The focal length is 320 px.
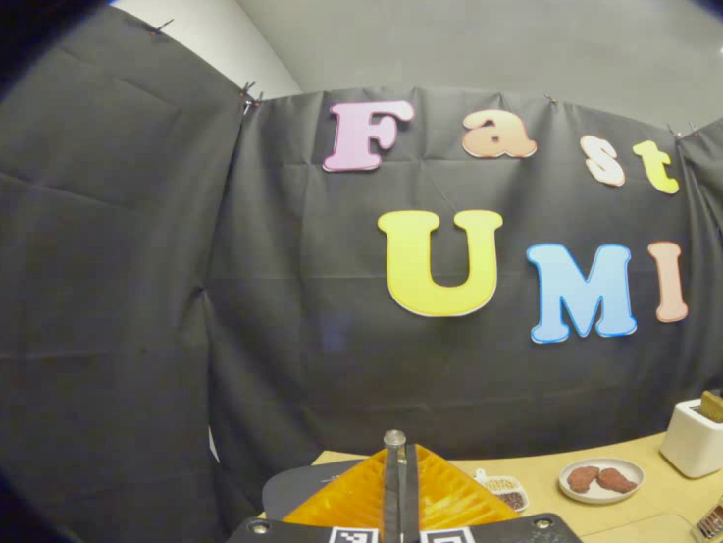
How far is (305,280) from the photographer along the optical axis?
874 millimetres

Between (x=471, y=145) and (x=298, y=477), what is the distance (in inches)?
42.43

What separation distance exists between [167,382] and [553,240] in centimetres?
119.7

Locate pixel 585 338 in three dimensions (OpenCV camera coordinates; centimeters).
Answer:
(63.0, 21.0, 70.5)

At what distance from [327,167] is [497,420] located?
3.312 ft

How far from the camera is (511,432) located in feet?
2.261

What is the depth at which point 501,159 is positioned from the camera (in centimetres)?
88.3

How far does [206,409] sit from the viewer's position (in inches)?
31.48

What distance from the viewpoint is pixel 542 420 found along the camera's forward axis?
2.223ft

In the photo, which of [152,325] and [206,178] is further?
[206,178]

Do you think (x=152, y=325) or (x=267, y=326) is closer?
(x=152, y=325)

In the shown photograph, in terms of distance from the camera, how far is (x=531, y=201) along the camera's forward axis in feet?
2.723

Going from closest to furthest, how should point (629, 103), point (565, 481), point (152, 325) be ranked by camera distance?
point (565, 481), point (152, 325), point (629, 103)

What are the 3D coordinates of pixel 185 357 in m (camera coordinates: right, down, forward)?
(-0.524, 0.272, 0.785)

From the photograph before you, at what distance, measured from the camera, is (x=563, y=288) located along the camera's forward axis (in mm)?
751

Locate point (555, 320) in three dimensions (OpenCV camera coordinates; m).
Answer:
(0.535, 0.150, 0.737)

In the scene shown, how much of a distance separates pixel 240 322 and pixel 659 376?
135.4cm

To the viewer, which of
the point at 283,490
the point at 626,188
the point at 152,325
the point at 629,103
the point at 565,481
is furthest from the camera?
the point at 629,103

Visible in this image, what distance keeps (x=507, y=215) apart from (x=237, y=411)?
1054 millimetres

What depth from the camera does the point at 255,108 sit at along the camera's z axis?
3.720ft

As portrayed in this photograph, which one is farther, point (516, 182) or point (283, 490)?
point (516, 182)

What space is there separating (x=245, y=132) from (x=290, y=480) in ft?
4.126

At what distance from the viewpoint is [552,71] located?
1777 millimetres
